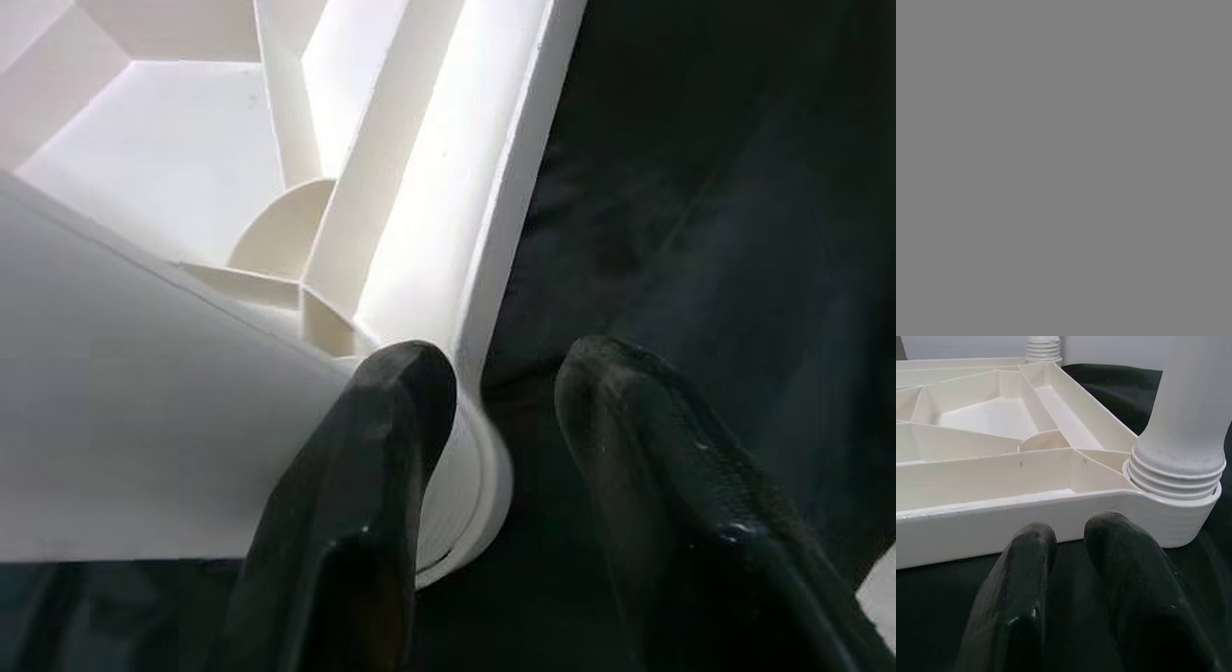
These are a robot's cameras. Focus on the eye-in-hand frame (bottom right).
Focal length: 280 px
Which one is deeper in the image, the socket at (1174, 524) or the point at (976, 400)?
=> the point at (976, 400)
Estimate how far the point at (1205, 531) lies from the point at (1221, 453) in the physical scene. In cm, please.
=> 5.3 centimetres
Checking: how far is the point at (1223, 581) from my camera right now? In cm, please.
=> 13.9 centimetres
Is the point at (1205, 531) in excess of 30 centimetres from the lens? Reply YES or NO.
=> NO
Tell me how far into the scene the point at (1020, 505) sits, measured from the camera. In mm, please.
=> 130 millimetres
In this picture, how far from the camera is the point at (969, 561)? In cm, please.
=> 14.2 centimetres
